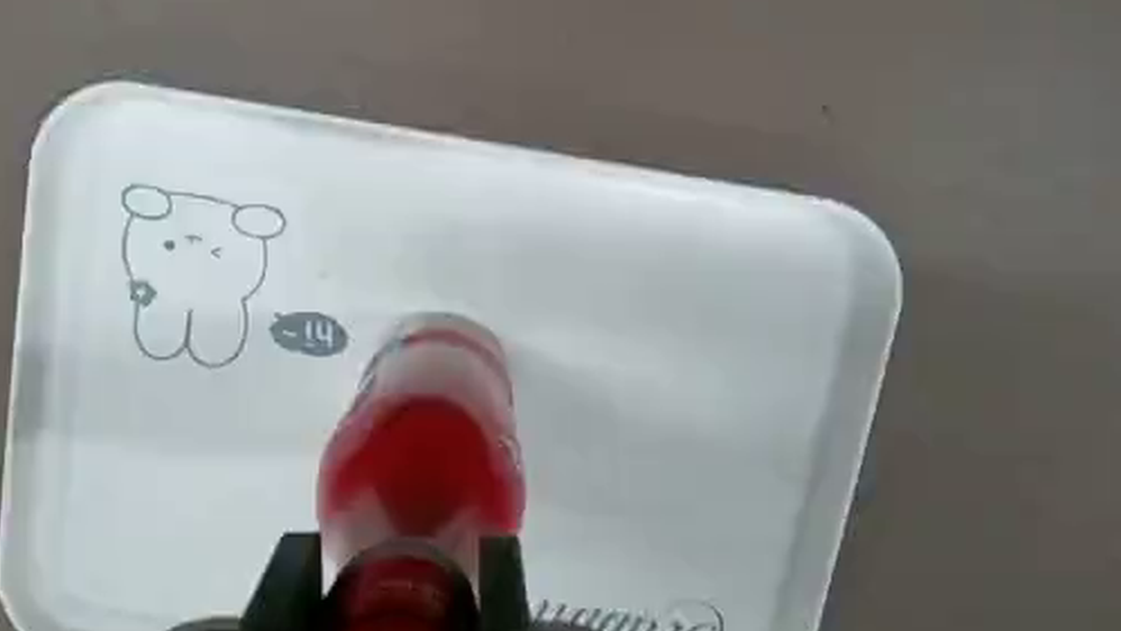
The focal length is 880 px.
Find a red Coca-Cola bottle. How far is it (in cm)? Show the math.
Pixel: (423, 477)
Opposite edges: (321, 531), (512, 533)
Size in the image = sqrt((512 - 321)^2 + (533 - 531)^2) = 191 px
Actual size: about 4.2 cm
Distance from the camera = focal length * actual size / size in the image = 880 * 4.2 / 191 = 19.4 cm
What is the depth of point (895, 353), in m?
0.315
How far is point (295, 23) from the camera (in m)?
0.304
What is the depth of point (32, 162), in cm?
31.2
